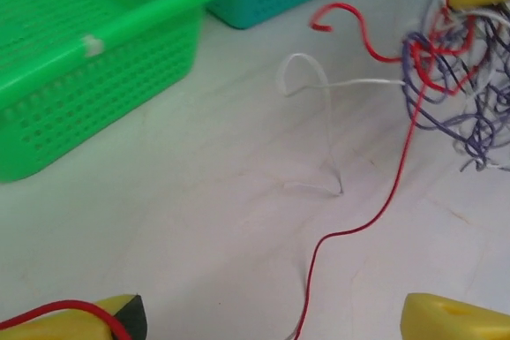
The lateral offset of the basket at x=83, y=45 from the gripper fingertips is 95 mm to the left.
Measured in the wrist cam image, the basket at x=83, y=45's vertical distance from the end effector's aim line is 59 mm up.
In the gripper's forward direction, the gap from the tips to the basket at x=83, y=45 measures 115 mm.
